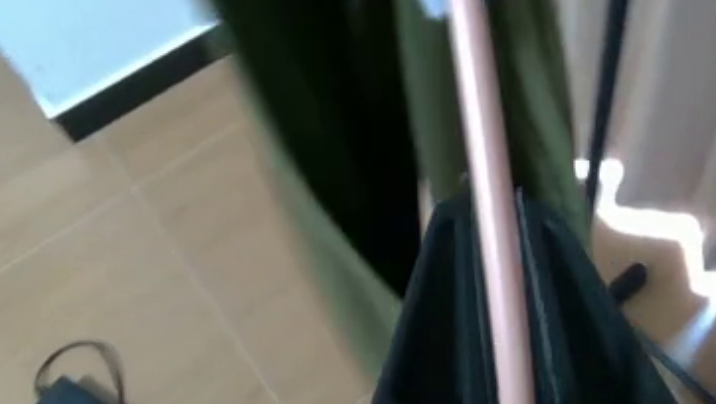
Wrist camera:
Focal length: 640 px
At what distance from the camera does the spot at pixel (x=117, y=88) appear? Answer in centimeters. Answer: 173.4
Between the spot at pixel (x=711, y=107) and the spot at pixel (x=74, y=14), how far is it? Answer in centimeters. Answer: 144.5
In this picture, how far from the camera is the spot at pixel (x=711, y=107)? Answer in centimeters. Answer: 90.3
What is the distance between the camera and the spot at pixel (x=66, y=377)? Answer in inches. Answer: 50.9
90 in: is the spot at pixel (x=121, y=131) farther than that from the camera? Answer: Nope
